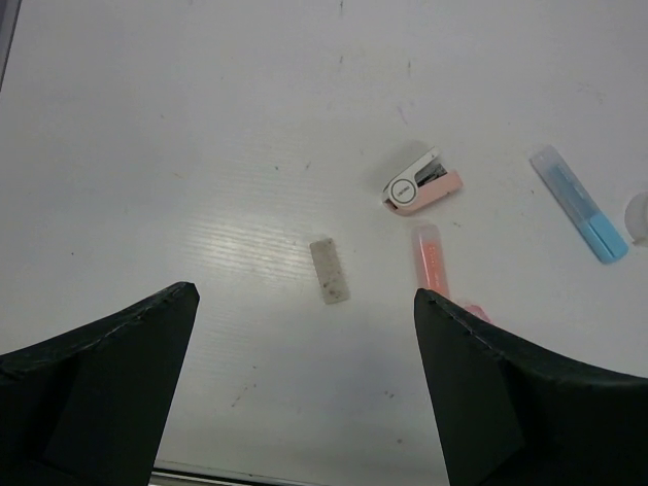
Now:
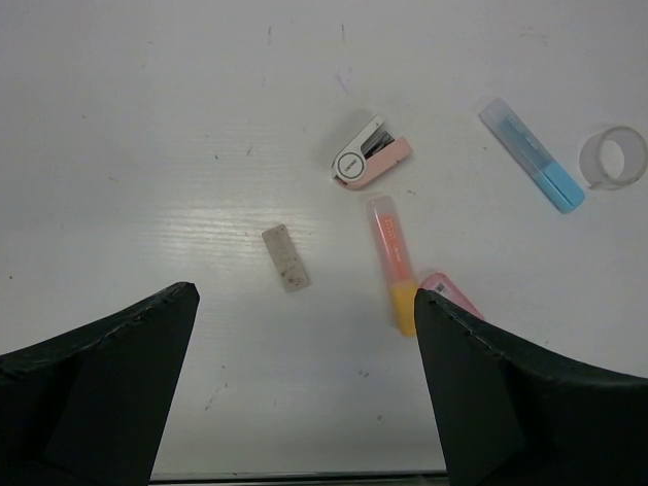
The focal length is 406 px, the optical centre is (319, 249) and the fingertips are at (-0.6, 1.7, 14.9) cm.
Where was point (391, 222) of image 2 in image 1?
[435, 250]
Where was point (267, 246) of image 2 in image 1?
[313, 257]
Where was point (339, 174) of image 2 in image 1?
[391, 198]
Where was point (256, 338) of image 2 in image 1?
[289, 343]
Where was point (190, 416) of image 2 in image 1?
[215, 411]
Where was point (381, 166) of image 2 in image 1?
[432, 195]
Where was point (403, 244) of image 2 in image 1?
[443, 272]
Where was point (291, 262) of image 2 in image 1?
[334, 274]
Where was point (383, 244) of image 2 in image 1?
[424, 270]
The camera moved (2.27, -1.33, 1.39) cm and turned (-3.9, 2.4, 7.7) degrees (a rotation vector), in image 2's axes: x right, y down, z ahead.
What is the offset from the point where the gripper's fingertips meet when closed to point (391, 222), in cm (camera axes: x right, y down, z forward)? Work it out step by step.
Match in image 1: (435, 250)
Lens distortion: small
With the camera's turn undone = (435, 250) rotated by (3.9, -2.4, -7.7) degrees = (414, 208)
Disparity in x = 414 - 391 = 23 px
Pixels from centre = 414 - 319 = 95 px
Depth = (focal length * move right - pixels from centre * move ahead) / disparity = (406 * 2.27 - 95 * 1.39) / 23 = (921.62 - 132.05) / 23 = 789.57 / 23 = 34.3 cm
Right of the camera = (x - centre x) * depth / focal length = (391 - 319) * 34.3 / 406 = 6.1 cm
Down from the camera = (y - centre y) * depth / focal length = (222 - 249) * 34.3 / 406 = -2.3 cm
Offset = (right, down, depth) - fingertips = (6.1, -2.3, 34.3) - (-0.6, 1.7, 14.9) = (6.7, -4.0, 19.4) cm
Between the fingers? no
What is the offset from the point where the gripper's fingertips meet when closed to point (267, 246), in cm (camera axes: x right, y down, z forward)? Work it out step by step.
Match in image 1: (313, 257)
Lens distortion: small
With the camera's turn undone = (313, 257) rotated by (3.9, -2.4, -7.7) degrees = (295, 231)
Disparity in x = 295 - 267 = 28 px
Pixels from centre = 295 - 319 = -24 px
Depth = (focal length * move right - pixels from centre * move ahead) / disparity = (406 * 2.27 - (-24) * 1.39) / 28 = (921.62 - (-33.36)) / 28 = 954.98 / 28 = 34.1 cm
Right of the camera = (x - centre x) * depth / focal length = (267 - 319) * 34.1 / 406 = -4.4 cm
Down from the camera = (y - centre y) * depth / focal length = (246 - 249) * 34.1 / 406 = -0.3 cm
Offset = (right, down, depth) - fingertips = (-4.4, -0.3, 34.1) - (-0.6, 1.7, 14.9) = (-3.8, -2.0, 19.2) cm
Between the fingers? no
